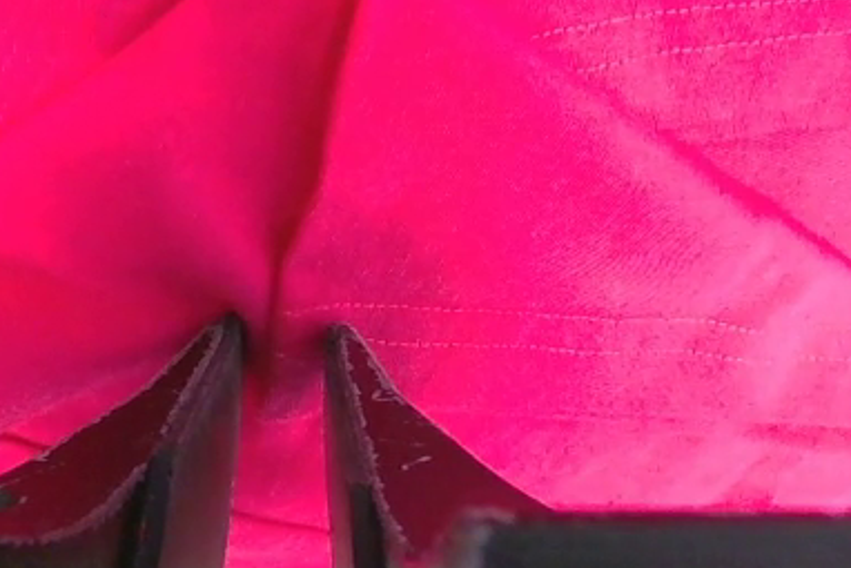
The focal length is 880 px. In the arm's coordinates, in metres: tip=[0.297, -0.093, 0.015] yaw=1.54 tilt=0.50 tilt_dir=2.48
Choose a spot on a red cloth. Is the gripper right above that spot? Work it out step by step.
Red cloth: at (558, 43)
Where the gripper would land: (280, 340)
Error right in the picture ≈ 0.044 m
Error up in the picture ≈ 0.049 m
Picture right, in the arm's axes = (cos(yaw), sin(yaw)) = (cos(1.54), sin(1.54)) = (0.031, 1.000)
Picture up, in the arm's axes = (-sin(yaw), cos(yaw)) = (-1.000, 0.031)
Move = error right · picture right + error up · picture up = 0.044 · (0.031, 1.000) + 0.049 · (-1.000, 0.031) = (-0.048, 0.046) m
New position = tip + move = (0.297, -0.093) + (-0.048, 0.046) = (0.249, -0.047) m
Length of the move = √((-0.048)² + 0.046²) = 0.066 m
Lined up (within 0.02 m)? 0.066 ≥ 0.02, so no
